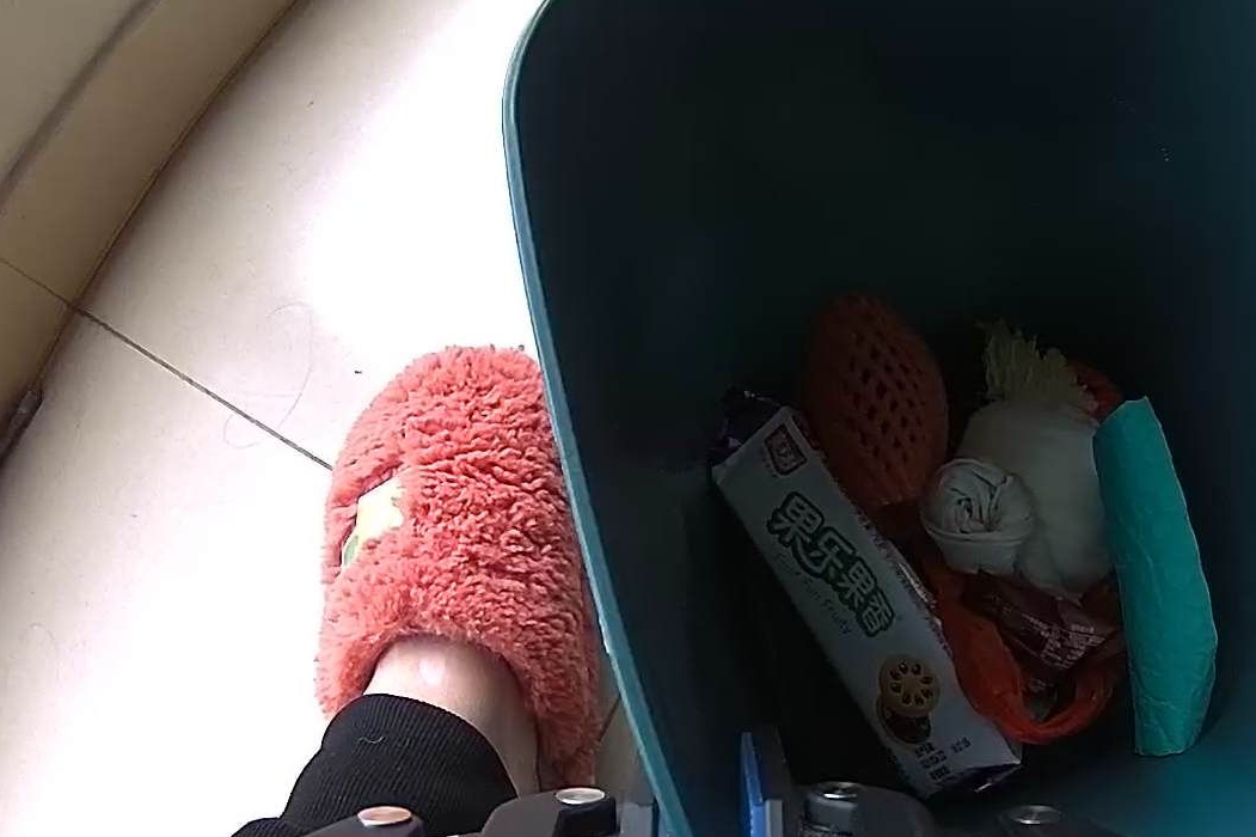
<question>Not the length, the width: how wide is the white tissue wad, in m? Round it.</question>
<answer>0.05 m</answer>
<question>closer one? the biscuit box / the teal cloth</question>
<answer>The teal cloth</answer>
<question>Tell me how far into the scene the fuzzy coral slipper sits, measured from the camera. Give it in m. Round it.</question>
<answer>0.35 m</answer>
